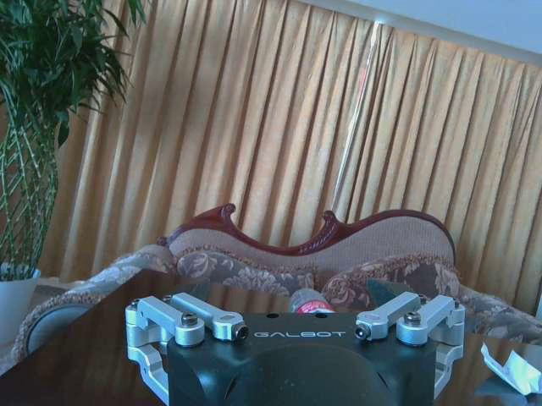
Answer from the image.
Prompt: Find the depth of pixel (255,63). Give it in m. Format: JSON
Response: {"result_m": 2.34}

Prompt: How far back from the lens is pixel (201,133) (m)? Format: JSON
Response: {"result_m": 2.35}

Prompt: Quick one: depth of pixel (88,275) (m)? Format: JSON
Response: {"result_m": 2.35}

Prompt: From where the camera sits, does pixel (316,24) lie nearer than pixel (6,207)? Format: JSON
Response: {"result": false}

